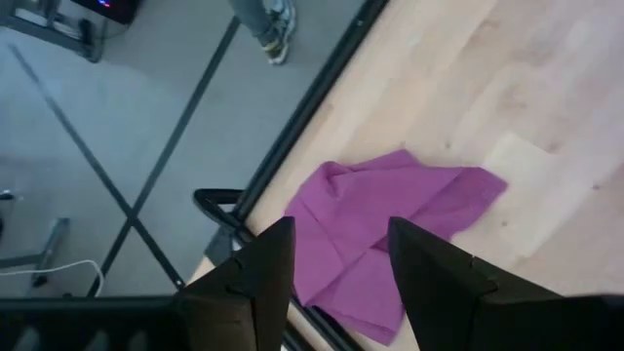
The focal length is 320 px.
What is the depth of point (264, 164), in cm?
45.4
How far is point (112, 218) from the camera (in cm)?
204.5
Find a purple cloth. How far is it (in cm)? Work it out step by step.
Pixel: (349, 198)
Endpoints: (316, 304), (420, 164)
Apparent span = sqrt((420 - 316)**2 + (304 - 164)**2) = 174 px
True span ~ 21.5 cm
Depth = focal length * true span / apparent span = 320 * 21.5 / 174 = 39.5 cm
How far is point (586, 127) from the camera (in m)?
0.30
